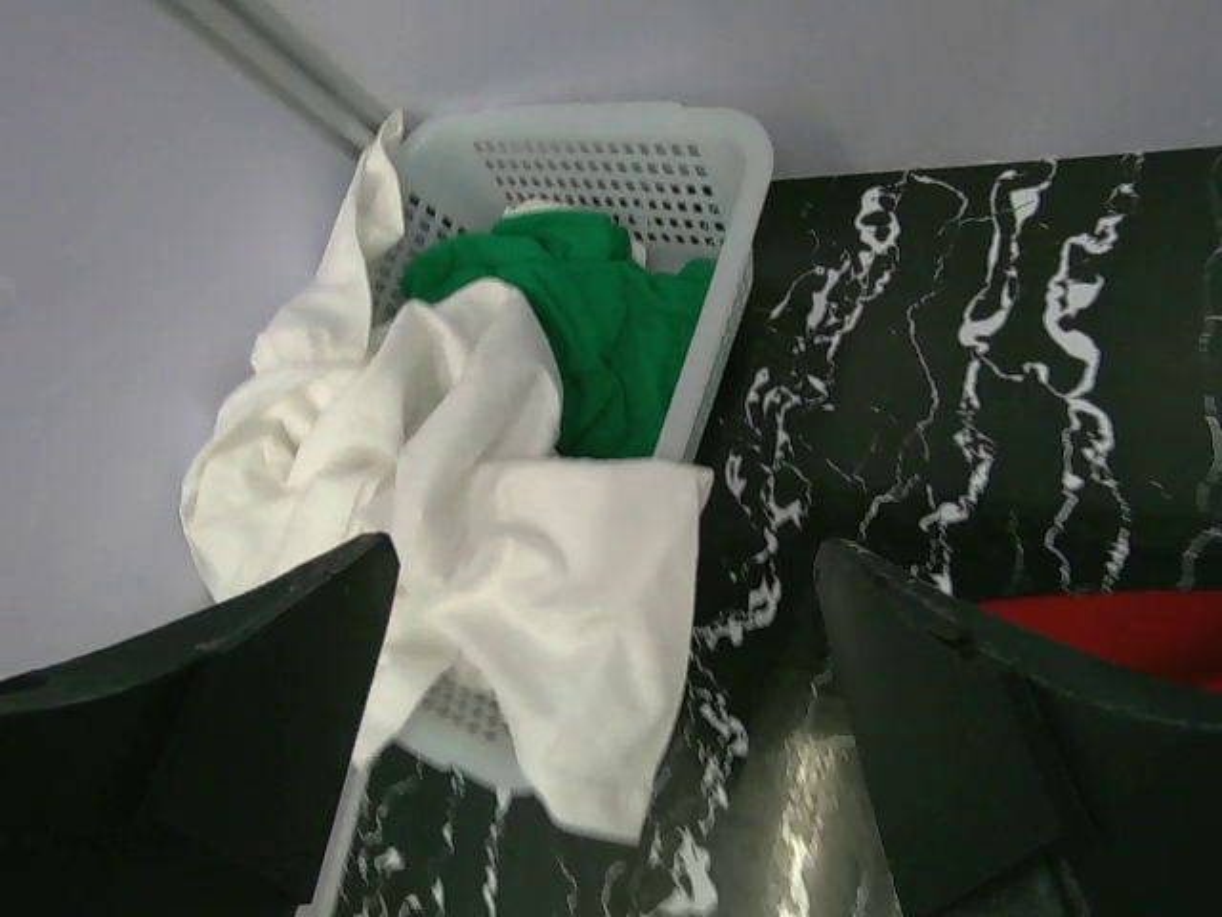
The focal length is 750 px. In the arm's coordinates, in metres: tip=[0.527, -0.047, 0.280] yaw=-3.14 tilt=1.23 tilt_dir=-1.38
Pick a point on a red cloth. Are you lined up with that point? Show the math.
Red cloth: at (1165, 635)
Going straight down, the gripper lands at: (860, 651)
Error right in the picture ≈ 0.130 m
Error up in the picture ≈ 0.004 m
Picture right, in the arm's axes = (cos(yaw), sin(yaw)) = (cos(-3.14), sin(-3.14)) = (-1.000, -0.002)
Picture up, in the arm's axes = (-sin(yaw), cos(yaw)) = (0.002, -1.000)
Move = error right × picture right + error up × picture up = 0.130 × (-1.000, -0.002) + 0.004 × (0.002, -1.000) = (-0.130, -0.004) m
New position = tip + move = (0.527, -0.047) + (-0.130, -0.004) = (0.397, -0.051) m
Length of the move = √((-0.130)² + (-0.004)²) = 0.130 m
Lined up (within 0.02 m)? 0.130 ≥ 0.02, so no
